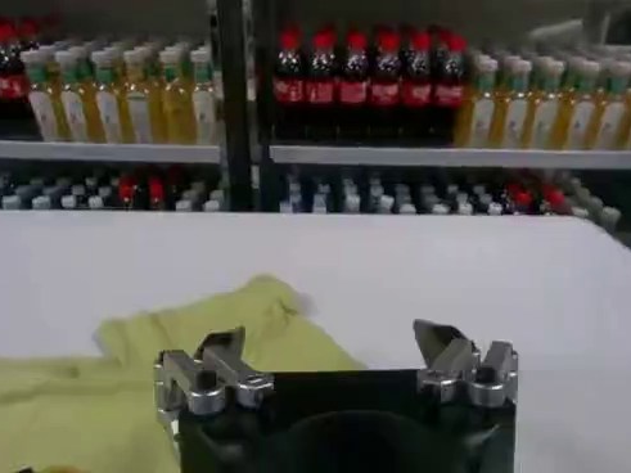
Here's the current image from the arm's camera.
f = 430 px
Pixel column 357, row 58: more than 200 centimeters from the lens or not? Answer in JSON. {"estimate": false}
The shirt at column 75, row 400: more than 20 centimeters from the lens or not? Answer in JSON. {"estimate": true}
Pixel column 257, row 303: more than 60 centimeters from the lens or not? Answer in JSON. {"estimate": false}
